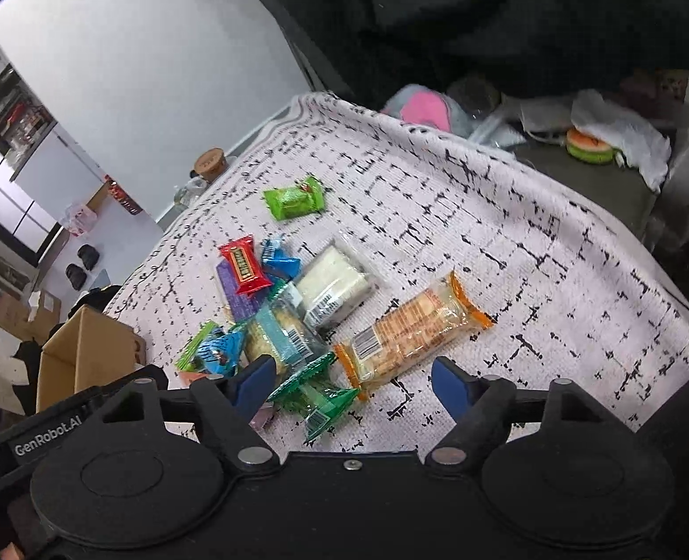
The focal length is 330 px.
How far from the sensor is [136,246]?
4.453 feet

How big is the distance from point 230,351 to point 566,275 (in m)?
0.244

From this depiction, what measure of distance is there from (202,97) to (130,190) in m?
0.480

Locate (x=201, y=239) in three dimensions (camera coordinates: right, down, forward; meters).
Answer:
(-0.179, -0.050, 0.384)

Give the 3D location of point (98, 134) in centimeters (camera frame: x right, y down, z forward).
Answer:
(-93.6, -55.0, 90.3)

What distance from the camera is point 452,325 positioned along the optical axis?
0.197 metres

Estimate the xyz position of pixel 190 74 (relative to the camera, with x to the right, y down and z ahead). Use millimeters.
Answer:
(-600, -790, 996)

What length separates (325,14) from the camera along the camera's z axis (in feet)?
0.930

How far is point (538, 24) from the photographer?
0.176 metres

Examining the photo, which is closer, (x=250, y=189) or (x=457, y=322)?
(x=457, y=322)

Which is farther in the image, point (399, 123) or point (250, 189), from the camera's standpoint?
point (250, 189)

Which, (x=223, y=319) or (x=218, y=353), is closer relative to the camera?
(x=218, y=353)

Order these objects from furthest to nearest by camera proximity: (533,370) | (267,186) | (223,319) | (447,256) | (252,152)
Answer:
(252,152) → (267,186) → (223,319) → (447,256) → (533,370)

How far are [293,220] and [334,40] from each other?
21.1 cm

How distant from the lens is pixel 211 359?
0.219 meters

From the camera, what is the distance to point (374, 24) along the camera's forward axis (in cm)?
26.6

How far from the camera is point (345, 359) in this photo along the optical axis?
0.230m

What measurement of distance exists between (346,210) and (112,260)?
1.626 metres

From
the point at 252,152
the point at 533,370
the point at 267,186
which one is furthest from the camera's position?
the point at 252,152

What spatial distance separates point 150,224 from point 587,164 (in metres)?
1.653

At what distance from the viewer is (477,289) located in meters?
0.229

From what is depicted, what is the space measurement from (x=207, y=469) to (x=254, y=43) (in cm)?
145.4

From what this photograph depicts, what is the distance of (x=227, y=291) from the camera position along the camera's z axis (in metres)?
0.292
